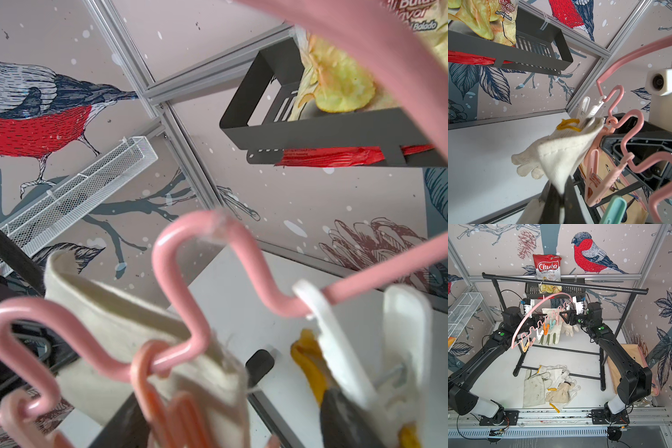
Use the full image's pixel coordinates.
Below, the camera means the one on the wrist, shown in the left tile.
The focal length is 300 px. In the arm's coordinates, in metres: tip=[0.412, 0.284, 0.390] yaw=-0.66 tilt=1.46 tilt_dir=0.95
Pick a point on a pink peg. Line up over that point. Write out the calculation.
Pink peg: at (172, 418)
Going straight down, the gripper lands at: (234, 400)
Gap right in the image ~ -0.016 m
Gap up in the image ~ -0.006 m
Image right, in the arm's axes = (cos(yaw), sin(yaw)) = (cos(-0.66), sin(-0.66)) = (0.790, -0.613)
Image up, in the arm's axes = (-sin(yaw), cos(yaw)) = (0.613, 0.790)
Move = gap right * image right + gap up * image up = -0.016 * (0.790, -0.613) + (-0.006) * (0.613, 0.790) = (-0.016, 0.005) m
Target = tip + move = (0.412, 0.284) + (-0.016, 0.005) = (0.396, 0.289) m
Distance to move = sqrt((-0.016)**2 + 0.005**2) = 0.017 m
Already lined up (within 0.02 m)? 0.017 < 0.02, so yes
